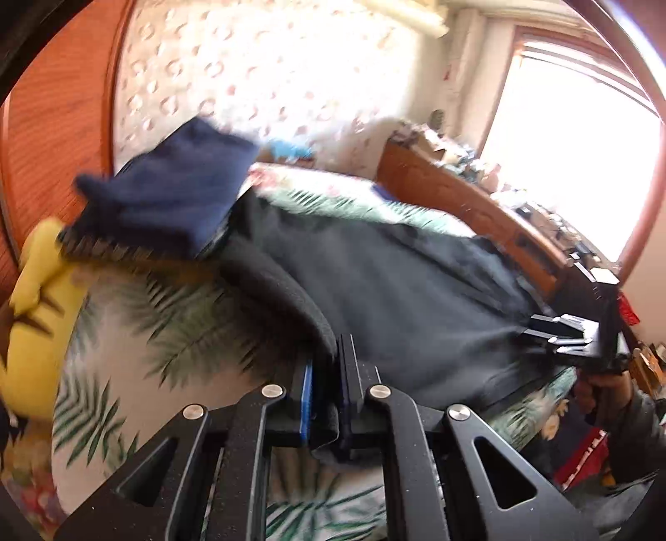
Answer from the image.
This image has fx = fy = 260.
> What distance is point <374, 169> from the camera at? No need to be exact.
2170 mm
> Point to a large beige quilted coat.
No large beige quilted coat in view, so I can't say.
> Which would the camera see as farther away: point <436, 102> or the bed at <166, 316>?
point <436, 102>
